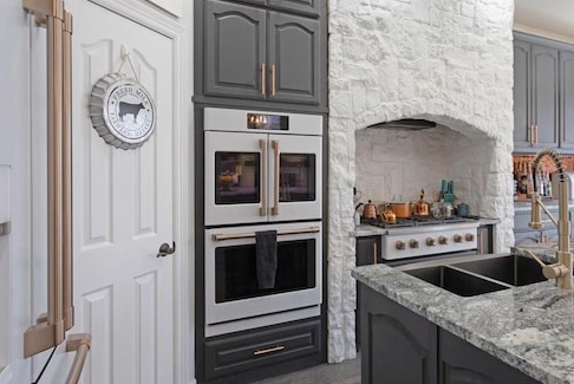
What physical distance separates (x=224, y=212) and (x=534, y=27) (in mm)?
4429

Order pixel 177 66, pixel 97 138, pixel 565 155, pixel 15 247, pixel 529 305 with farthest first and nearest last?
pixel 565 155
pixel 177 66
pixel 97 138
pixel 529 305
pixel 15 247

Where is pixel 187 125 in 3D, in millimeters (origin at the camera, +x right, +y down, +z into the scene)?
(-580, -395, 2239)

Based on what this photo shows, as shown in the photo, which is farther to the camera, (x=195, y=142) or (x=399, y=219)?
(x=399, y=219)

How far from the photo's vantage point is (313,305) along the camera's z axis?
2.65 metres

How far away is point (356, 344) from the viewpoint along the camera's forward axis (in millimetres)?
2824

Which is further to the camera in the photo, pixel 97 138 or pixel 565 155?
pixel 565 155

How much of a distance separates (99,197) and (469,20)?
3199 mm

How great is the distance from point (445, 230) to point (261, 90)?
1919 millimetres

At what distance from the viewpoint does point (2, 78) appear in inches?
26.8

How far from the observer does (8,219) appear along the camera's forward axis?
72 centimetres

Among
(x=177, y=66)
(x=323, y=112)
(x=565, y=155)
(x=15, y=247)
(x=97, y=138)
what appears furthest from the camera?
(x=565, y=155)

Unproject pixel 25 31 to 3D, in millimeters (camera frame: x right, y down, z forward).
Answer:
(-508, -316, 760)

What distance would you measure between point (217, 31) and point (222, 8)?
0.15 meters

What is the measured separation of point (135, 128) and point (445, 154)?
10.0ft

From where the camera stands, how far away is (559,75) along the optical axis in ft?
12.5

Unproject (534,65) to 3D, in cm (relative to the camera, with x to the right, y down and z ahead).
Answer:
(262, -134, 365)

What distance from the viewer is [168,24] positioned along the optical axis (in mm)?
2058

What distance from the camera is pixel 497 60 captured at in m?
3.25

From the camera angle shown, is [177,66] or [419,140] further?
[419,140]

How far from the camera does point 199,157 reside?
7.57 feet

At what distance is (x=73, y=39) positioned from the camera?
1.61 meters

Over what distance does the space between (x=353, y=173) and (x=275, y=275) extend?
0.93 meters
